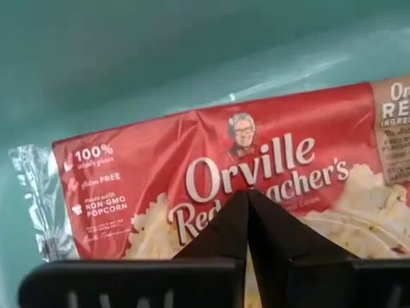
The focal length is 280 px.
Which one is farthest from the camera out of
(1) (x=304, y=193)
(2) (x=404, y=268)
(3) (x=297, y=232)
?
(1) (x=304, y=193)

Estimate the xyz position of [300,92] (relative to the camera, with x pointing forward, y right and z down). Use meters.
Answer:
(0.115, 0.041, -0.026)

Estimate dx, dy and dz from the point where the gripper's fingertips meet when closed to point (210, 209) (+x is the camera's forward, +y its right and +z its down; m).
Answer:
(0.004, -0.014, 0.002)

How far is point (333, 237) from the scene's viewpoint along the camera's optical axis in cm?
10.8

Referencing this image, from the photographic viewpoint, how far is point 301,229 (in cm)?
6.9

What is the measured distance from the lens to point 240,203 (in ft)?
0.294

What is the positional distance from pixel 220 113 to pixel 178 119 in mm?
18

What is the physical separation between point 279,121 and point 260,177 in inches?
0.98

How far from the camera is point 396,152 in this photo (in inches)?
4.33

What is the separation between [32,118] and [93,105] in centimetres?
2.4

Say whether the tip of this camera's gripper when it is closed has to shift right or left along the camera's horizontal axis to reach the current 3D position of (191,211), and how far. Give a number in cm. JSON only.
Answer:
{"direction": "left", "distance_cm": 2.2}

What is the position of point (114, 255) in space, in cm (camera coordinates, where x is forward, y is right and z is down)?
(11.4, -3.6, 4.1)

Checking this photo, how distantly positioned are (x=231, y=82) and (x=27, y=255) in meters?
0.113

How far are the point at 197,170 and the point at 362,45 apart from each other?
0.288ft

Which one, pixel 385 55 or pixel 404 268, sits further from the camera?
pixel 385 55

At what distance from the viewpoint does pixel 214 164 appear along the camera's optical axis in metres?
0.114

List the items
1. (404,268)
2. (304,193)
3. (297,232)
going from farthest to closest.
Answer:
(304,193), (297,232), (404,268)

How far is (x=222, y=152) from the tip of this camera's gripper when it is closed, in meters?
0.023

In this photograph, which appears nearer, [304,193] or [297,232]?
[297,232]

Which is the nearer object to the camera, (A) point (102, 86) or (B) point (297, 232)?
(B) point (297, 232)

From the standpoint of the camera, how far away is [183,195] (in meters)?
0.114

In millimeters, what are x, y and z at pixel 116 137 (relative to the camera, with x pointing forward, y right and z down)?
(118, -37, -7)

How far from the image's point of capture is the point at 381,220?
107 millimetres

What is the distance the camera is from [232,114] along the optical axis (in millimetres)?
115

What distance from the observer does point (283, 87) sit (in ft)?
0.385

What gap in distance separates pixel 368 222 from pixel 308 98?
0.056 meters

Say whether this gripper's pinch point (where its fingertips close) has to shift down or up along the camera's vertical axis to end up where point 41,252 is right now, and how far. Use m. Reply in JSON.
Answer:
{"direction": "down", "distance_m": 0.021}
